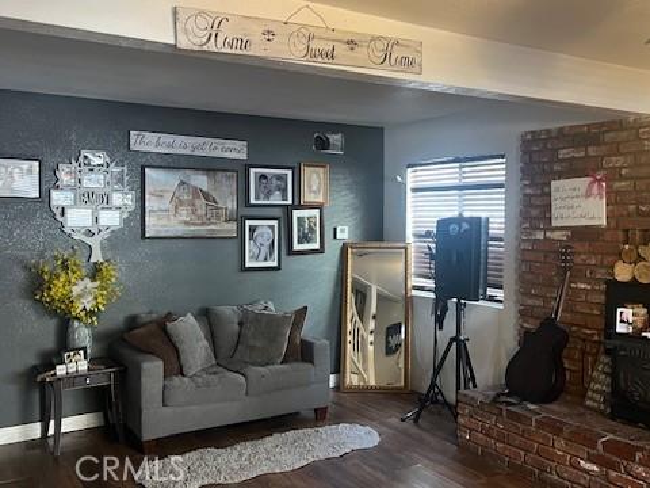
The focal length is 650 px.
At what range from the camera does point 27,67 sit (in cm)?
360

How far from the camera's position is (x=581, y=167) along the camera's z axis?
13.0 ft

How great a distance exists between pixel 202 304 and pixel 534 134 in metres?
2.73

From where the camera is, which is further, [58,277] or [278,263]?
[278,263]

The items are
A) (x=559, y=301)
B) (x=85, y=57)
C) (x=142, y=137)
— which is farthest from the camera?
(x=142, y=137)

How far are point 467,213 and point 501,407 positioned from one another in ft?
5.51

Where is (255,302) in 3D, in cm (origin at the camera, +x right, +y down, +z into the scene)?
(-55, 47, 518)

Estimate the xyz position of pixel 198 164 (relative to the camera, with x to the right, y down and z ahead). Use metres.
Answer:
(-0.96, -0.60, 4.95)

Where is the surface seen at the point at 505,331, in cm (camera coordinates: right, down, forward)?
(129, 62, 453)

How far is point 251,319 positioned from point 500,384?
1.84 meters

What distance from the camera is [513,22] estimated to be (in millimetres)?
2641

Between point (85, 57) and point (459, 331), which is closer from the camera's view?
point (85, 57)

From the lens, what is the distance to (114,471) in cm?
385

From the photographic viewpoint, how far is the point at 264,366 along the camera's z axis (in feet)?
15.0

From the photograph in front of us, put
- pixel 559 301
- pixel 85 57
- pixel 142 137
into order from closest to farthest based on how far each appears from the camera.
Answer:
1. pixel 85 57
2. pixel 559 301
3. pixel 142 137

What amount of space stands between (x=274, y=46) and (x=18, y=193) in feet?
8.85

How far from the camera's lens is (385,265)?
5512 millimetres

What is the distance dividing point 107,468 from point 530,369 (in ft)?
8.51

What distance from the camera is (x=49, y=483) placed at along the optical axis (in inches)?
145

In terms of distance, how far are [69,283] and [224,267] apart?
46.2 inches

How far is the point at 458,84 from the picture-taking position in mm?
2854

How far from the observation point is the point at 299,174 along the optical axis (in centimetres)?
539
